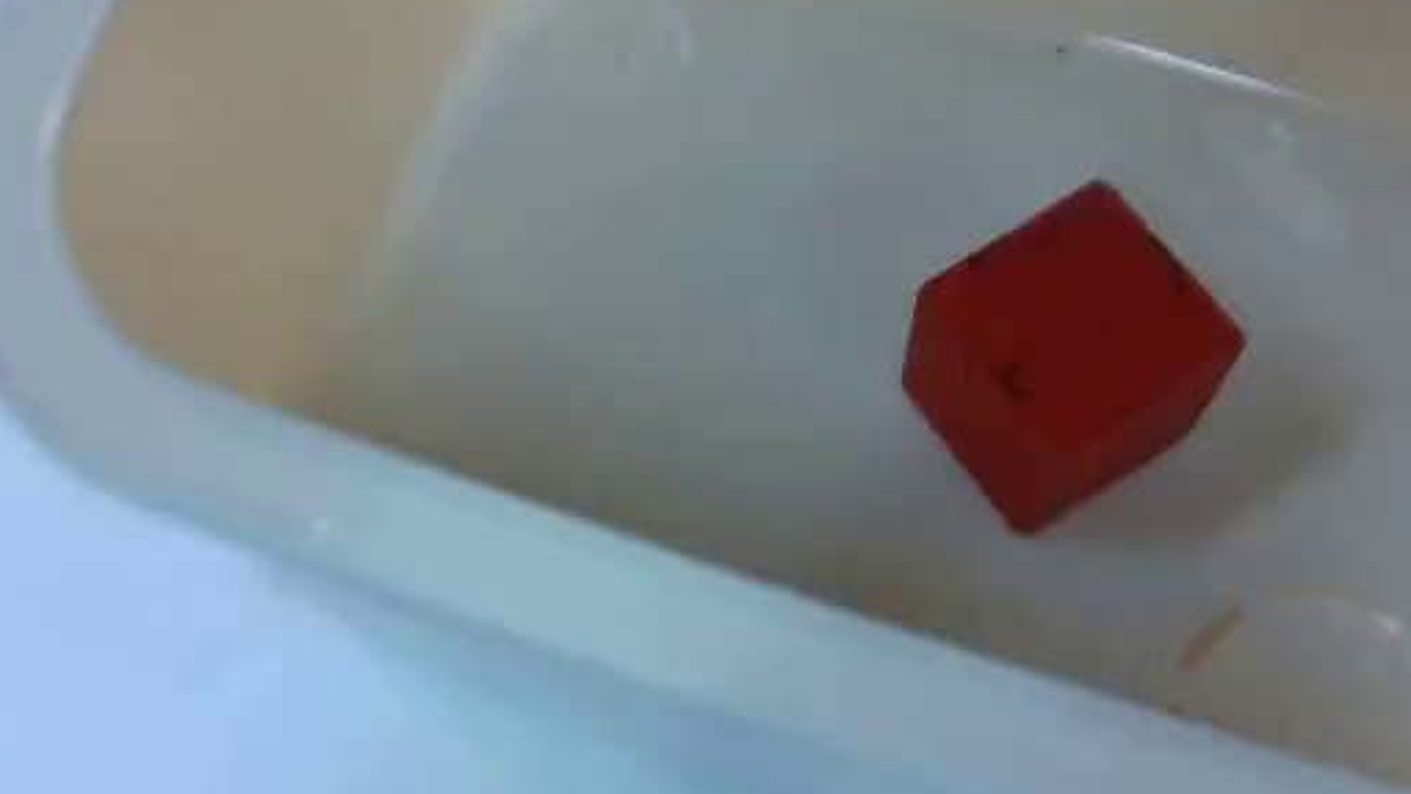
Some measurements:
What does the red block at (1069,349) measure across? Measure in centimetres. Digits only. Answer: 6.3
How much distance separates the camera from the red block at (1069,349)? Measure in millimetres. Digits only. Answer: 352
